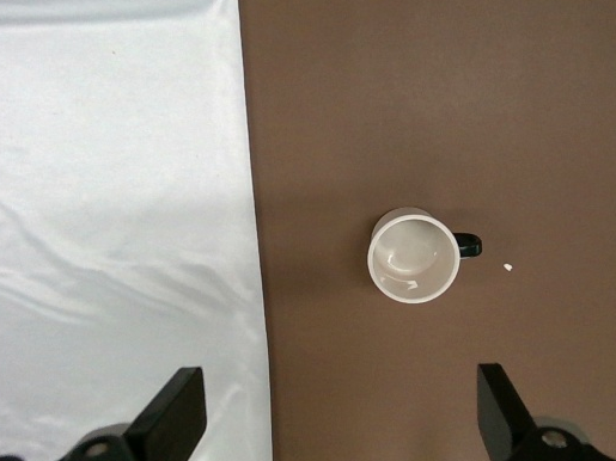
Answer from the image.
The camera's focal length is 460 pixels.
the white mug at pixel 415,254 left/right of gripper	right
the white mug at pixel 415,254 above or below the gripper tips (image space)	above
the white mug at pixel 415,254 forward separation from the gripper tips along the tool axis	39.2 cm
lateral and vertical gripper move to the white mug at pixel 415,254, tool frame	6.6 cm right; 4.8 cm down
